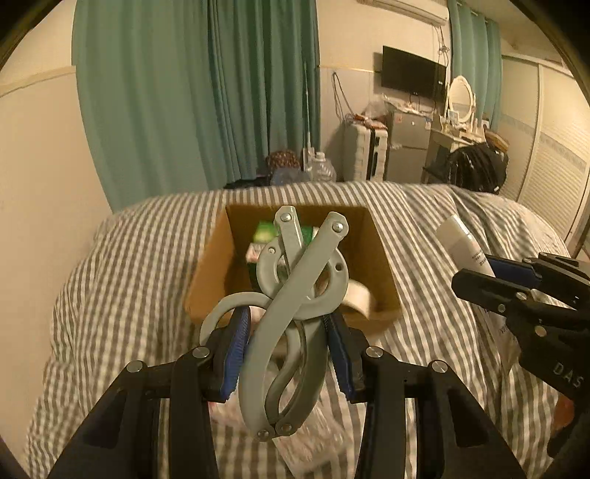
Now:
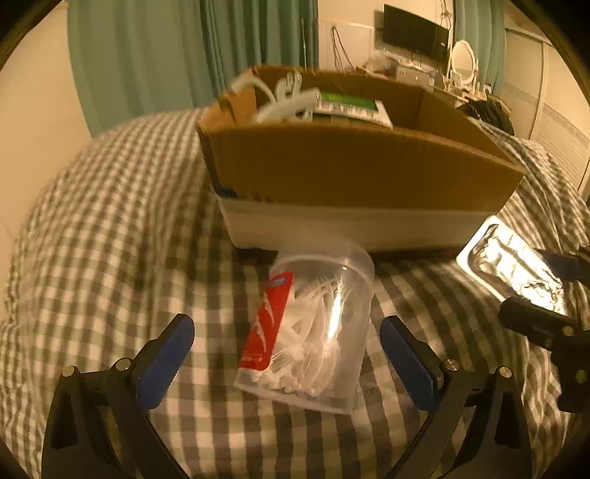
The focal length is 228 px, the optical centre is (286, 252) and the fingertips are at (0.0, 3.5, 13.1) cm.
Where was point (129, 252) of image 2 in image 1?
[152, 335]
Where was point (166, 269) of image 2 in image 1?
[176, 352]
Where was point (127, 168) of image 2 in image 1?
[144, 265]
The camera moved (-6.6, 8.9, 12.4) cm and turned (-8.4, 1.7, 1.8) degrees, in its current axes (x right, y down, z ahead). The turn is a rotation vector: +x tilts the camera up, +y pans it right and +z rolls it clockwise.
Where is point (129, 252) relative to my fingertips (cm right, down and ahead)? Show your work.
In image 1: (152, 335)
Lens distortion: too large to triangulate
Depth ≈ 16.7 cm
Right of the camera ≈ -13.9 cm
Down from the camera ≈ 0.0 cm
Offset = (right, down, depth) − fingertips = (-13.9, 0.0, 16.7) − (0.0, 3.5, 13.1) = (-13.9, -3.5, 3.6) cm
Between the fingers? no
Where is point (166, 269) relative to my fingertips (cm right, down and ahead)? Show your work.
In image 1: (176, 352)
Lens distortion: too large to triangulate
Depth ≈ 14.4 cm
Right of the camera ≈ -8.4 cm
Down from the camera ≈ 1.2 cm
Offset = (right, down, depth) − fingertips = (-8.4, 1.2, 14.4) − (0.0, 3.5, 13.1) = (-8.4, -2.3, 1.3) cm
Between the fingers? no
